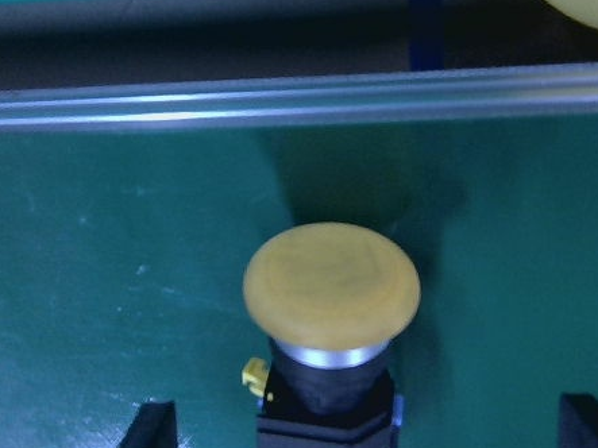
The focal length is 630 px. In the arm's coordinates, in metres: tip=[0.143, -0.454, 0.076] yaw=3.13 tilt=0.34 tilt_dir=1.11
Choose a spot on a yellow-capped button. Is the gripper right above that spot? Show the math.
Yellow-capped button: at (331, 286)
Where the gripper would land: (363, 412)
Gap right in the picture: about -0.007 m
Gap up in the picture: about 0.045 m
Picture right, in the arm's axes = (cos(yaw), sin(yaw)) = (cos(3.13), sin(3.13)) = (-1.000, 0.012)
Picture up, in the arm's axes = (-sin(yaw), cos(yaw)) = (-0.012, -1.000)
Move = gap right * picture right + gap up * picture up = -0.007 * (-1.000, 0.012) + 0.045 * (-0.012, -1.000) = (0.006, -0.045) m
New position = tip + move = (0.143, -0.454) + (0.006, -0.045) = (0.149, -0.499) m
Distance to move = sqrt(0.006^2 + (-0.045)^2) = 0.045 m
Lined up (within 0.02 m)? 0.045 >= 0.02, so no
